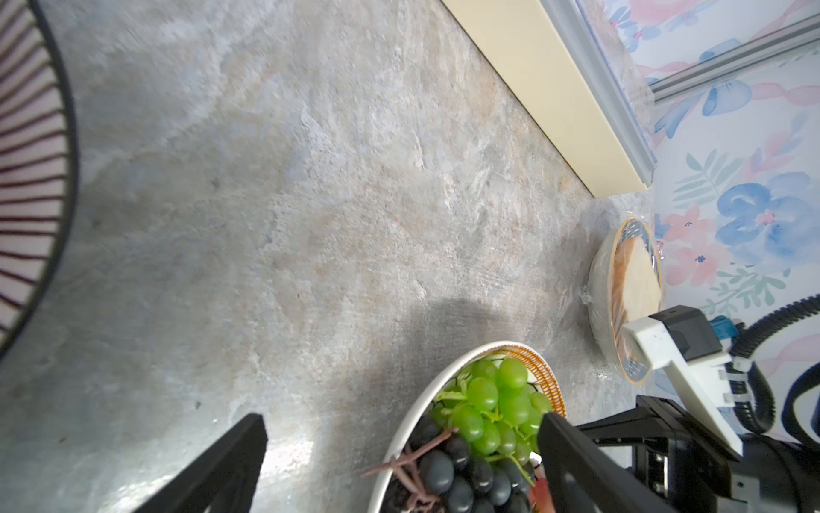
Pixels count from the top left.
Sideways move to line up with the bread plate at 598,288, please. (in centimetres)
22.8 centimetres to the right, approximately.
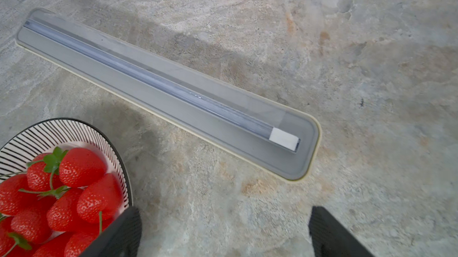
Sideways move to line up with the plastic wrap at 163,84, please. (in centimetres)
6.4 centimetres to the left, approximately.
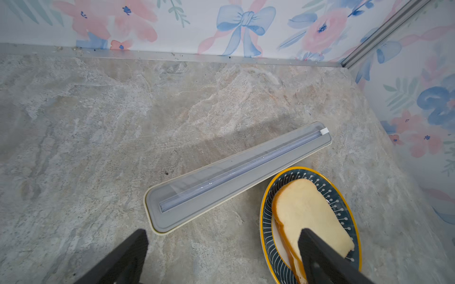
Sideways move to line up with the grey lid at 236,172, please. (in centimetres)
1.8 centimetres to the right, approximately.
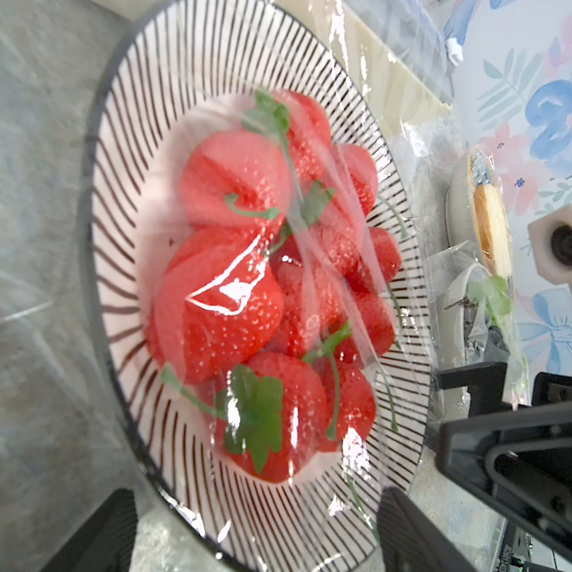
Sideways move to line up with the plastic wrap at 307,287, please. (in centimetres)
1.6 centimetres to the right, approximately.
